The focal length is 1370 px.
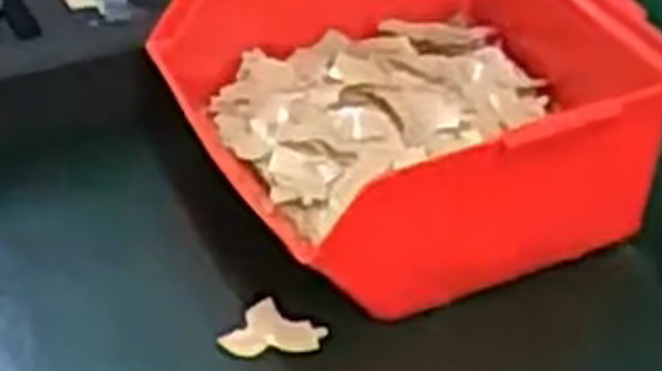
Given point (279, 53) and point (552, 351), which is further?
point (279, 53)

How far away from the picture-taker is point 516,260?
1.384ft

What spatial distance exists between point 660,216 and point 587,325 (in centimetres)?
5.6

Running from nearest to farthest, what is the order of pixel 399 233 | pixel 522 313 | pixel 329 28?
1. pixel 399 233
2. pixel 522 313
3. pixel 329 28

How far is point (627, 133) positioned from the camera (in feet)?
1.355

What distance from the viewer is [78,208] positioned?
433 millimetres

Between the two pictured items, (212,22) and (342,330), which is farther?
(212,22)

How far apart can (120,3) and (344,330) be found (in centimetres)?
18.3

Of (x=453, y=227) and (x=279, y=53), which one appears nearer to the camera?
(x=453, y=227)

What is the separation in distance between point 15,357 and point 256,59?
141 millimetres

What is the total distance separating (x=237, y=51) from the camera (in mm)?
479

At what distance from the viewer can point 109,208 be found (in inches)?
17.14

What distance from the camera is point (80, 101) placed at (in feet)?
1.478

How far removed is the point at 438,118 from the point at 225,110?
0.072 m

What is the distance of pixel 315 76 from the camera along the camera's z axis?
0.474 metres

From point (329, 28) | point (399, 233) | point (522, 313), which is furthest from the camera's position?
point (329, 28)

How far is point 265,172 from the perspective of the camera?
44.5 cm

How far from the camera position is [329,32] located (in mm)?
483

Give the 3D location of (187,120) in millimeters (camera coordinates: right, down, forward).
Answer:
(-47, -21, 448)

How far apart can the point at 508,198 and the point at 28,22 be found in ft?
0.657

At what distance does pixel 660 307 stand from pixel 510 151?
8.7cm

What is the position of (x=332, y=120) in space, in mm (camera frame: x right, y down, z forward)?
(0, -22, 460)

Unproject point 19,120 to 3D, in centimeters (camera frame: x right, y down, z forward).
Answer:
(-10.2, -2.1, 44.4)
